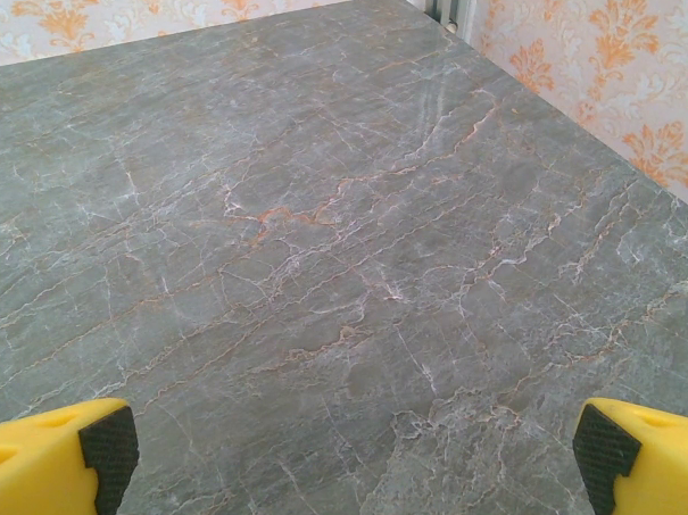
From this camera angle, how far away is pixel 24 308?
0.664 feet

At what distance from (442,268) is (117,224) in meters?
0.170

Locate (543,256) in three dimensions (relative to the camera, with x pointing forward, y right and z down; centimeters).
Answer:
(21.1, 9.6, -0.1)

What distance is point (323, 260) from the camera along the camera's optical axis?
21.4 centimetres

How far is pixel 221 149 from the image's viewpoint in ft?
0.907

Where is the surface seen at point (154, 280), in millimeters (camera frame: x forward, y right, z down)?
(210, -89, 11)

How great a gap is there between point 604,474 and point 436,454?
7.9cm

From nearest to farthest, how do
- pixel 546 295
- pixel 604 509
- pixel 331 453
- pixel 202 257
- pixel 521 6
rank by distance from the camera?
pixel 604 509 → pixel 331 453 → pixel 546 295 → pixel 202 257 → pixel 521 6

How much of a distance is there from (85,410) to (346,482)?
95 millimetres

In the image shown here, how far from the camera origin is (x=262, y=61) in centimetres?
35.1

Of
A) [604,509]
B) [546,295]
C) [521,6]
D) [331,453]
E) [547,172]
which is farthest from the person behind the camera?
[521,6]

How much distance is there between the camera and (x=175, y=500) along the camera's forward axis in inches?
5.86

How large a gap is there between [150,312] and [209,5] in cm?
31.4

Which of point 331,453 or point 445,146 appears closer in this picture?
point 331,453

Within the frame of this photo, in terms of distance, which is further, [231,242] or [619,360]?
[231,242]

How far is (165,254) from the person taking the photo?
221mm

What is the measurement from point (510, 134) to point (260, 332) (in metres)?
0.197

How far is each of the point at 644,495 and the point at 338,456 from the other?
0.103 m

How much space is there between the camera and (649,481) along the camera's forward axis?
0.070 meters

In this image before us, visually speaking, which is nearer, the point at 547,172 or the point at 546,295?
the point at 546,295

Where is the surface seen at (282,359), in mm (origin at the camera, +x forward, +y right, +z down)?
(181, -25, 41)

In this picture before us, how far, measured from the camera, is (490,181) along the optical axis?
248 millimetres

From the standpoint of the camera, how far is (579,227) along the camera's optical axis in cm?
22.2
